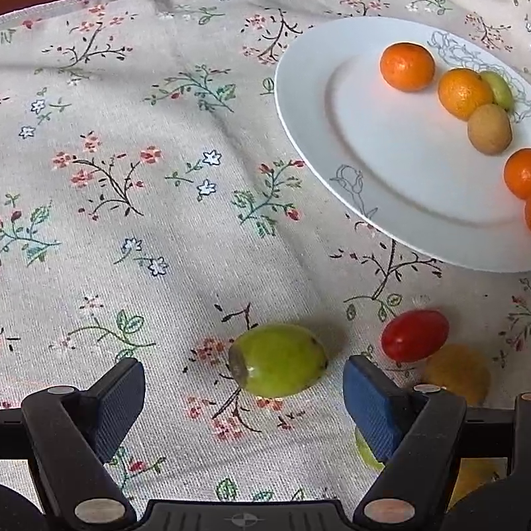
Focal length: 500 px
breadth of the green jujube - 3.5 centimetres
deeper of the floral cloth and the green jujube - the floral cloth
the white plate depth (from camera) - 24.9 centimetres
